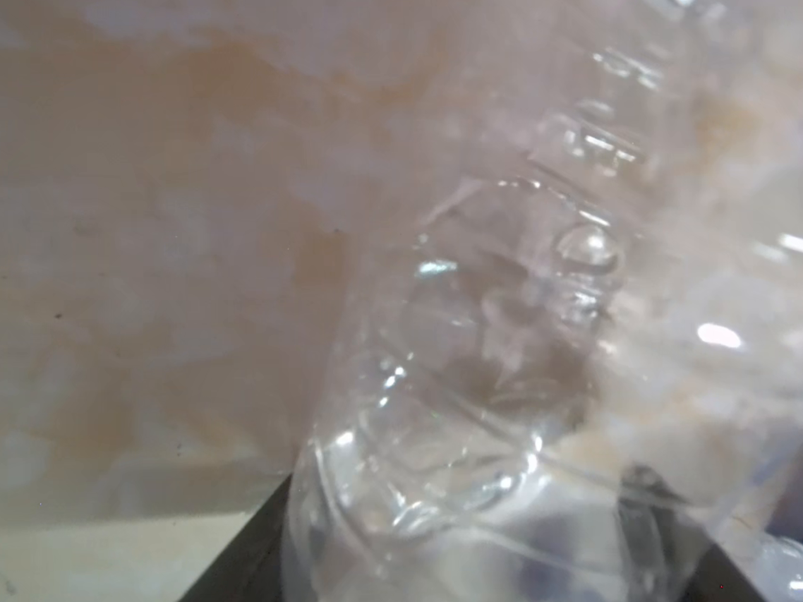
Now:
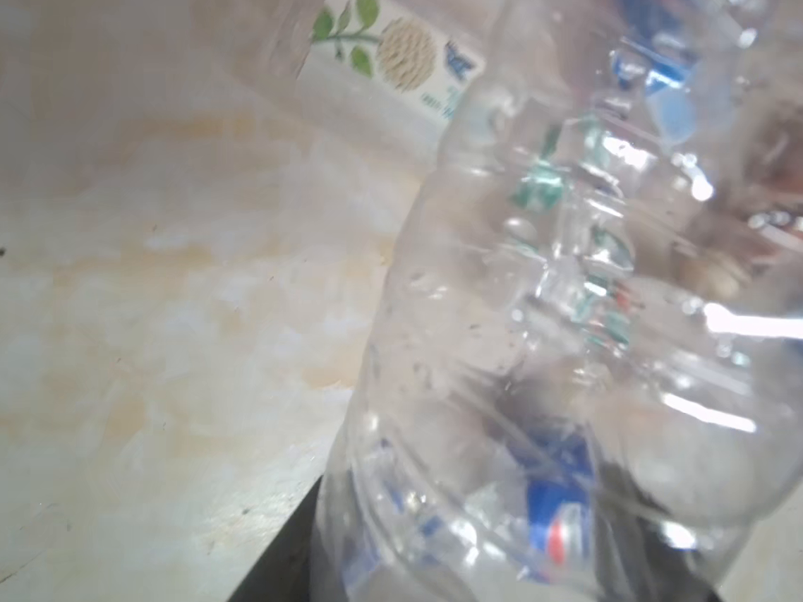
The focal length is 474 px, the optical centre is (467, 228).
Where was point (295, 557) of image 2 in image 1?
on the gripper
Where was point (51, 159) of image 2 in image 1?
out of view
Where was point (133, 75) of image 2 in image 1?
out of view
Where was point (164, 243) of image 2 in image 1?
[129, 14]
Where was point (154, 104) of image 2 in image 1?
out of view
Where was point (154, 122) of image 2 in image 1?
out of view
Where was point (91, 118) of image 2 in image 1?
out of view
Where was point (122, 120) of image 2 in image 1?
out of view
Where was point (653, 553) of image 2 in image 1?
on the gripper
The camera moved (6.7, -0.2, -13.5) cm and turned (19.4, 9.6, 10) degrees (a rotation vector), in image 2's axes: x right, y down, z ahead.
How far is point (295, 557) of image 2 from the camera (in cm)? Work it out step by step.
Same point in image 1: it moves with the camera, so can't triangulate
Depth ≈ 7.0 cm
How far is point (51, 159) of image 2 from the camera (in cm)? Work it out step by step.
Same point in image 1: out of view, so can't triangulate
Depth ≈ 18.0 cm
